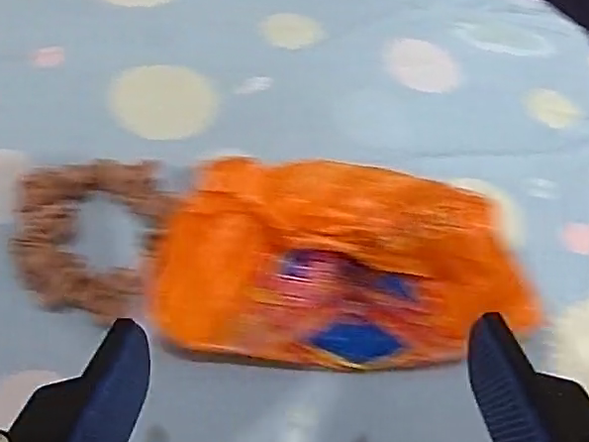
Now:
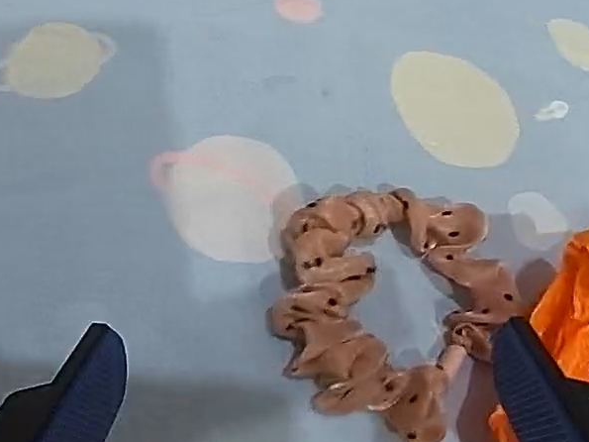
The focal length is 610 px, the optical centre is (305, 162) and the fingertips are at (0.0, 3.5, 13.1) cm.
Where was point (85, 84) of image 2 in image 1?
out of view
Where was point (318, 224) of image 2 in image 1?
[31, 185]
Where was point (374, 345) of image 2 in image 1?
[74, 257]
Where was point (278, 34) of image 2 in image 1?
[34, 78]
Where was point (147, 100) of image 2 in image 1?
out of view
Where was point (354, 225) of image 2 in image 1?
[61, 184]
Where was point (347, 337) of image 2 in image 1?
[48, 251]
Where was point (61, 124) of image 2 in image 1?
out of view
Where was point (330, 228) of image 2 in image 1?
[40, 186]
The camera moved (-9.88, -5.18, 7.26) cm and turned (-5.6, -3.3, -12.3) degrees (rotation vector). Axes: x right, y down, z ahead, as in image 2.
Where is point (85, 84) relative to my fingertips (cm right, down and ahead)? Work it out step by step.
In image 1: out of view, so can't triangulate
Depth by eye ≈ 19.0 cm
Right of the camera ≈ -7.2 cm
Down from the camera ≈ -2.5 cm
From the fingertips = (right, down, depth) - fingertips = (-7.2, -2.5, 19.0) - (0.0, 3.5, 13.1) = (-7.2, -6.0, 5.9) cm
Is that point where the fingertips would close? no
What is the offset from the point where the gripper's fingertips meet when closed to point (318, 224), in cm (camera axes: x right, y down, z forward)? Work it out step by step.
In image 1: (31, 185)
Lens distortion: too large to triangulate
Depth by eye ≈ 16.4 cm
Right of the camera = (x - centre x) * depth / focal length = (318 - 305) * 16.4 / 610 = 0.3 cm
Down from the camera = (y - centre y) * depth / focal length = (224 - 162) * 16.4 / 610 = 1.7 cm
From the fingertips = (right, down, depth) - fingertips = (0.3, 1.7, 16.4) - (0.0, 3.5, 13.1) = (0.3, -1.8, 3.3) cm
Is that point where the fingertips would close? no
